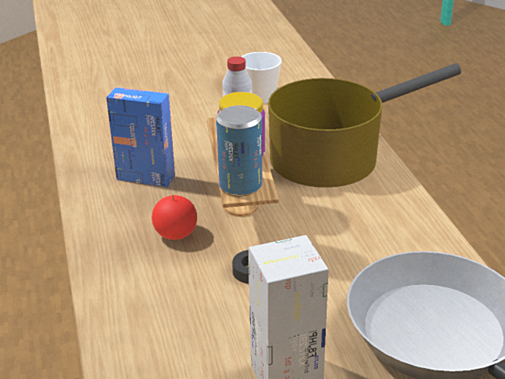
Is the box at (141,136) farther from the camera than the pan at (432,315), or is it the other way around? the box
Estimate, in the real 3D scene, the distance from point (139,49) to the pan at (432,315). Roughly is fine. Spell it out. one hundred seven centimetres
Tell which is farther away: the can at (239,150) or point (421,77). point (421,77)
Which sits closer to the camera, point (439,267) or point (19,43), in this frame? point (439,267)
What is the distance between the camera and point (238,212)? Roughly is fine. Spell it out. one hundred thirty-seven centimetres
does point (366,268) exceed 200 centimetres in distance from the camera no
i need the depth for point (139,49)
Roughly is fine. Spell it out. one hundred ninety-five centimetres
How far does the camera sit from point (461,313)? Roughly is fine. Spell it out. one hundred sixteen centimetres
